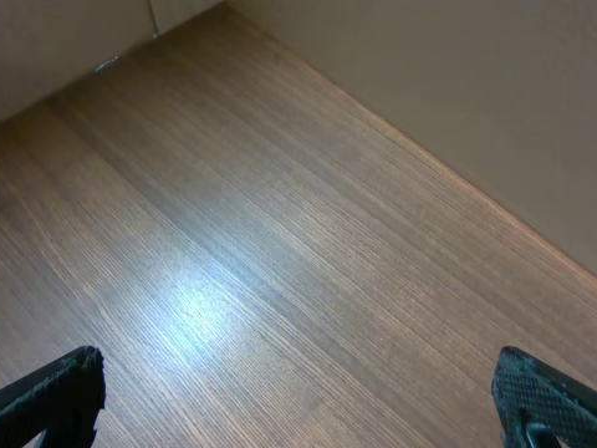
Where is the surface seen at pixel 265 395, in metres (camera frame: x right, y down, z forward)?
(-0.028, 0.148, 0.348)

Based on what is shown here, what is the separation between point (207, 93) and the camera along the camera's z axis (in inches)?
20.21

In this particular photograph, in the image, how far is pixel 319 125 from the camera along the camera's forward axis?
494 mm

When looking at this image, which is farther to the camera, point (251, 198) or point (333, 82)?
point (333, 82)

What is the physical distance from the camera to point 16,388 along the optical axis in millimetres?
72

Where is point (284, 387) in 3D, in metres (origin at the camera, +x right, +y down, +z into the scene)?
(-0.012, 0.143, 0.352)

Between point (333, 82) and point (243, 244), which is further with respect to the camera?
point (333, 82)

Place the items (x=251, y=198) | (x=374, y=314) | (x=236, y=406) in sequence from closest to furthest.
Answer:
(x=236, y=406) < (x=374, y=314) < (x=251, y=198)

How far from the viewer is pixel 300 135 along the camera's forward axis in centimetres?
48.5

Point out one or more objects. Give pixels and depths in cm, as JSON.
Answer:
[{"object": "plain wall", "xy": [525, 112], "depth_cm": 35.1}]

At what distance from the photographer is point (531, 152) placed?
372 millimetres

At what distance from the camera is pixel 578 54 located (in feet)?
0.953

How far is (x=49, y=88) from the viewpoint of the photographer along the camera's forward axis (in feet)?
1.645

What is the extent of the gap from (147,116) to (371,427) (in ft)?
1.376

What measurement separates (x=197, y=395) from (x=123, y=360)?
74mm

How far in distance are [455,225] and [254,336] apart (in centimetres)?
24.1

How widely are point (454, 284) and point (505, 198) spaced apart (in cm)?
11.5

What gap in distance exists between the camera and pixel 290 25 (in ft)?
1.689
